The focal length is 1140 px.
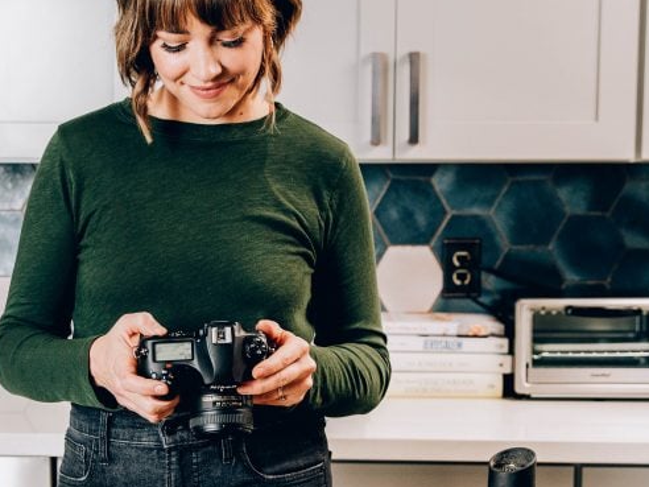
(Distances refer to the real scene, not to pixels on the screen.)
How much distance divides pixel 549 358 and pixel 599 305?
16cm

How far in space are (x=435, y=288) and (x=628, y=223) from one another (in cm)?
48

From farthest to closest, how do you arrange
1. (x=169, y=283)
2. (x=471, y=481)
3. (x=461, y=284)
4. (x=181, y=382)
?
1. (x=461, y=284)
2. (x=471, y=481)
3. (x=169, y=283)
4. (x=181, y=382)

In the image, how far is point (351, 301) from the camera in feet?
5.33

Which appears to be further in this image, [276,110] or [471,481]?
[471,481]

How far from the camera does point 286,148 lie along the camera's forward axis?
5.30ft

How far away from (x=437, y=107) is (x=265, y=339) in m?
1.28

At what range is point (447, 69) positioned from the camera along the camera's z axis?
2.43 metres

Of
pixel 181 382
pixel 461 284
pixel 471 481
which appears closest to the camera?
pixel 181 382

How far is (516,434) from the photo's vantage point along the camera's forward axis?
2.20 meters

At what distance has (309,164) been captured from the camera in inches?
63.8

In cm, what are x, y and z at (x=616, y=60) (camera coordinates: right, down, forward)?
(60, -38, 245)

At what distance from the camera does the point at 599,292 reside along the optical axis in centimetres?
268

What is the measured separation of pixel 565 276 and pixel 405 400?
1.87 feet

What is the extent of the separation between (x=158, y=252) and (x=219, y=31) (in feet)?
1.01

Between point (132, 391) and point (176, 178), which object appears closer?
point (132, 391)

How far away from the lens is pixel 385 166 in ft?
9.09

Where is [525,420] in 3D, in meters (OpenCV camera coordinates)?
(0.40, 0.35, 2.34)

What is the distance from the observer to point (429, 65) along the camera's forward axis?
7.97ft

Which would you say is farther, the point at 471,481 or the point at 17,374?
the point at 471,481

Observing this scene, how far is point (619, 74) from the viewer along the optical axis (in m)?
2.46

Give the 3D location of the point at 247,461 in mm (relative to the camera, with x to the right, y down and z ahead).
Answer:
(-104, 293, 1526)

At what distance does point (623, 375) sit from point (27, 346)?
4.95 feet
